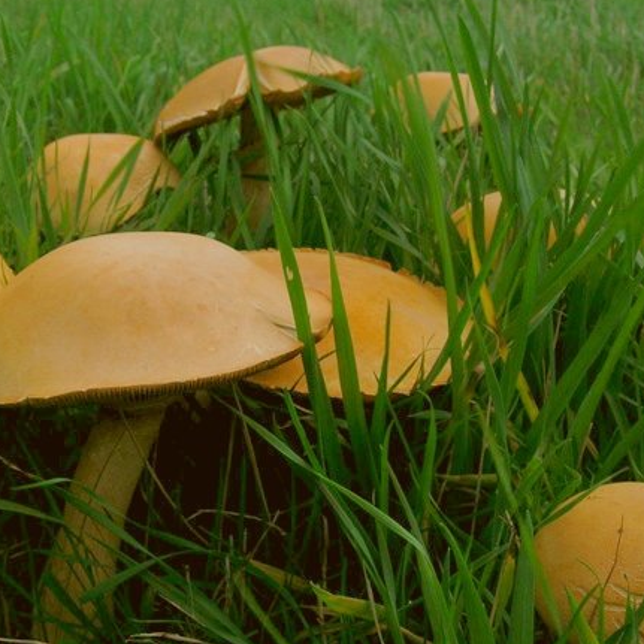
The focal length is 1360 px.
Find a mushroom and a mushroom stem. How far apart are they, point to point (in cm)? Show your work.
Mushroom: pixel (123, 366), depth ≈ 29.6 cm
Mushroom stem: pixel (93, 523), depth ≈ 34.7 cm
Offset across the image ≈ 4.1 cm
Depth offset = 34.7 - 29.6 = 5.1 cm
Total distance = √(offset across the image² + depth offset²) = √(4.1² + 5.1²) = 6.5 cm
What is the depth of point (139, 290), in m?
0.307
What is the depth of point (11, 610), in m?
0.346
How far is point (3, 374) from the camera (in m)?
0.303
